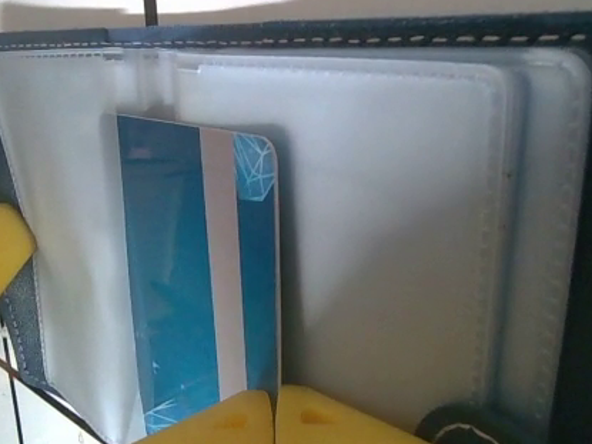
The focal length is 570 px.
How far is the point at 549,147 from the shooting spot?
0.208ft

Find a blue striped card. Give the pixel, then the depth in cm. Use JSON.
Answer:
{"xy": [180, 293], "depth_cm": 10.6}

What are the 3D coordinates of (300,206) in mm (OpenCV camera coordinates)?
(1, -2, 88)

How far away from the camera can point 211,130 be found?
9.0cm

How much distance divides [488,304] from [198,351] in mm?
57

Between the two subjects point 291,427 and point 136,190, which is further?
point 136,190

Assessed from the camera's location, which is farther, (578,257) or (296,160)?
(296,160)

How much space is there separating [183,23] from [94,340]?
0.273 ft

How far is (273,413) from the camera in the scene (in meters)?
0.084

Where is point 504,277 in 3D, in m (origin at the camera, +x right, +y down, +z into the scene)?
(0.025, 0.007, 0.070)

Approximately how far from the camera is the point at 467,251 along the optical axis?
7.2 centimetres

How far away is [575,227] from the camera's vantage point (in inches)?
2.50

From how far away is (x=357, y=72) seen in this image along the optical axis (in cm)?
7.7

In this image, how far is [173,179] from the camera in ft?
0.327

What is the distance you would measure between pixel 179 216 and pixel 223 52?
3.0cm

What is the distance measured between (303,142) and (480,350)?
0.125 ft

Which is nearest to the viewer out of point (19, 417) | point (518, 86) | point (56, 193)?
point (518, 86)

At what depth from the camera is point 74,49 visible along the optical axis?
0.378 feet
